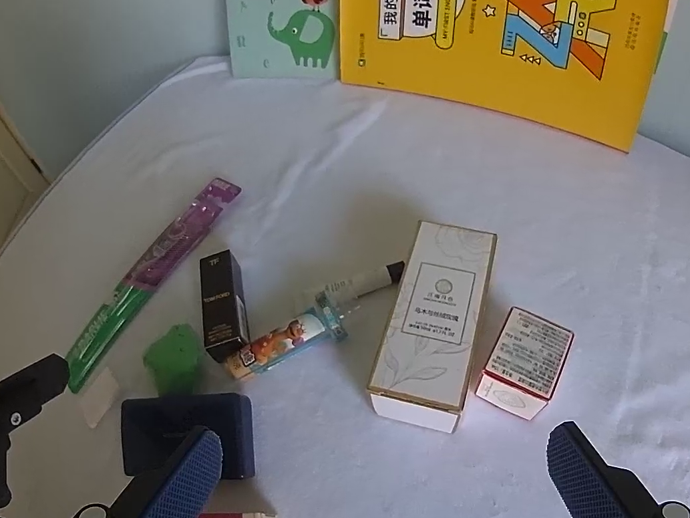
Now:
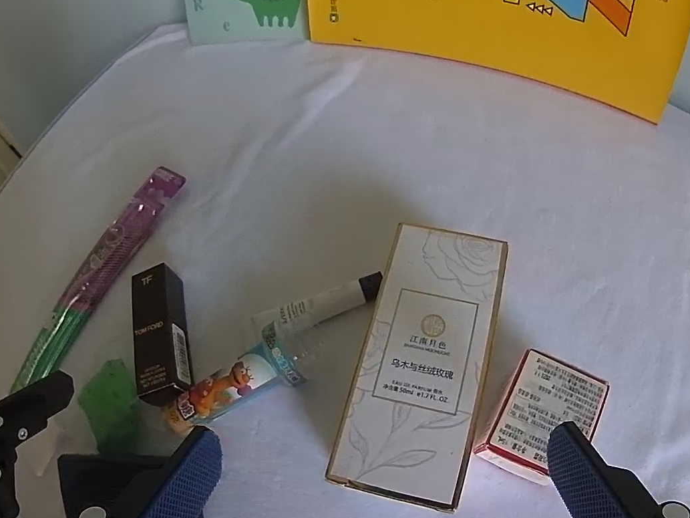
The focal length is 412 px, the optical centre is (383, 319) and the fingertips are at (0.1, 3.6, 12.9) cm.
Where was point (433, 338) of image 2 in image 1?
[444, 295]
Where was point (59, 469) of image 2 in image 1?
[121, 413]
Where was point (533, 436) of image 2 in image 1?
[517, 365]
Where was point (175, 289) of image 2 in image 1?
[237, 271]
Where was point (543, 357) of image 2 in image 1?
[523, 312]
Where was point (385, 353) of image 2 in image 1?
[410, 304]
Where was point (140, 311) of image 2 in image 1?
[208, 285]
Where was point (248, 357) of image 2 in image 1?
[302, 316]
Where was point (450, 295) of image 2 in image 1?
[455, 267]
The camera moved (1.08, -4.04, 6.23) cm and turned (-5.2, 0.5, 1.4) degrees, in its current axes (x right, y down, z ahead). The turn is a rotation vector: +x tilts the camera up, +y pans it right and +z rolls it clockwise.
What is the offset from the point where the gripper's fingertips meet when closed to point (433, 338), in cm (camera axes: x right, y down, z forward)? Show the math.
In image 1: (444, 295)
Lens distortion: small
Without the rotation = (444, 295) rotated by (5.2, -0.5, -1.4) degrees = (440, 256)
Parallax in y = 256 - 338 = -82 px
Pixels from centre = 256 - 319 = -63 px
Depth = (focal length * move down - pixels from centre * move ahead) / parallax = (412 * (-4.04) - (-63) * 6.23) / (-82) = (-1664.48 - (-392.49)) / (-82) = -1271.99 / (-82) = 15.5 cm
Right of the camera = (x - centre x) * depth / focal length = (433 - 383) * 15.5 / 412 = 1.9 cm
Down from the camera = (y - centre y) * depth / focal length = (338 - 319) * 15.5 / 412 = 0.7 cm
Offset = (right, down, depth) - fingertips = (1.9, 0.7, 15.5) - (0.1, 3.6, 12.9) = (1.8, -2.9, 2.6) cm
Would the fingertips close on that exact spot? no
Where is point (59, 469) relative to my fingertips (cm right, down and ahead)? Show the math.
In image 1: (121, 413)
Lens distortion: too large to triangulate
Estimated depth ≈ 16.8 cm
Right of the camera ≈ -18.5 cm
Down from the camera ≈ 8.6 cm
Offset = (right, down, depth) - fingertips = (-18.5, 8.6, 16.8) - (0.1, 3.6, 12.9) = (-18.6, 5.0, 3.9) cm
Would the fingertips close on that exact spot? no
